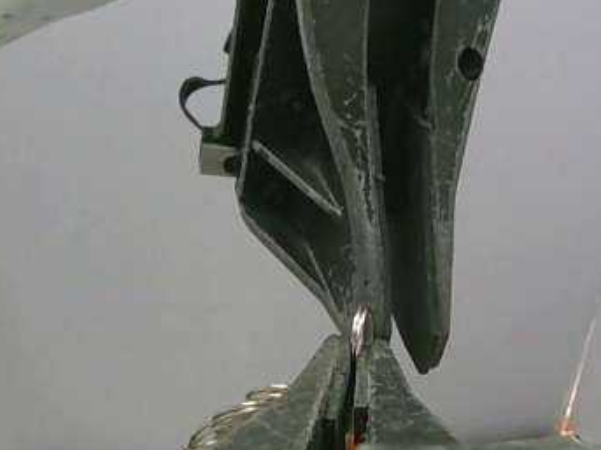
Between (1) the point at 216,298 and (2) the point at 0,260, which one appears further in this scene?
(1) the point at 216,298

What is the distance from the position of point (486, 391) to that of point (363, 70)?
2.717ft

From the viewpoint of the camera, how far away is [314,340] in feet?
2.68

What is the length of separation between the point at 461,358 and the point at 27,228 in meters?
0.54

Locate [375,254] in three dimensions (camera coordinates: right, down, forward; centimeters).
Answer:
(1.8, 0.7, 16.4)

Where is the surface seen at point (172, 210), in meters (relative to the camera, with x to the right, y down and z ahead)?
(-0.128, -0.013, 0.723)

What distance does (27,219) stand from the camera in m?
0.69

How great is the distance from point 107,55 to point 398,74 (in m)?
0.52

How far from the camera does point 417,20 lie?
0.19 meters

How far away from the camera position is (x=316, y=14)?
0.575 feet

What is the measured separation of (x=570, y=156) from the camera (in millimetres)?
840

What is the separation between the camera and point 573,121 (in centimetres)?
82.6

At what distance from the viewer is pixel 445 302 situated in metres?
0.17

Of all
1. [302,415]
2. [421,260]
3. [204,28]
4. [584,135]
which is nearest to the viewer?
[302,415]

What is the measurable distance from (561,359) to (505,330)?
0.12 m

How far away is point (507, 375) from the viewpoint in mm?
924

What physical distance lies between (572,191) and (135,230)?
0.53 meters

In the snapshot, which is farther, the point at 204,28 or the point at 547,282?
the point at 547,282

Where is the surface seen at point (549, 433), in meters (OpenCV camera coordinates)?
(0.374, 0.314, 0.985)

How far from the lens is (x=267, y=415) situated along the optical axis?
10.0 cm

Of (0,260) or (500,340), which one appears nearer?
(0,260)

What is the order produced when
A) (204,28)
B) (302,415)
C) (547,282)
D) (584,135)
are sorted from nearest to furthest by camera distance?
(302,415)
(204,28)
(584,135)
(547,282)

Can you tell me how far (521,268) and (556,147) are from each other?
0.16 meters
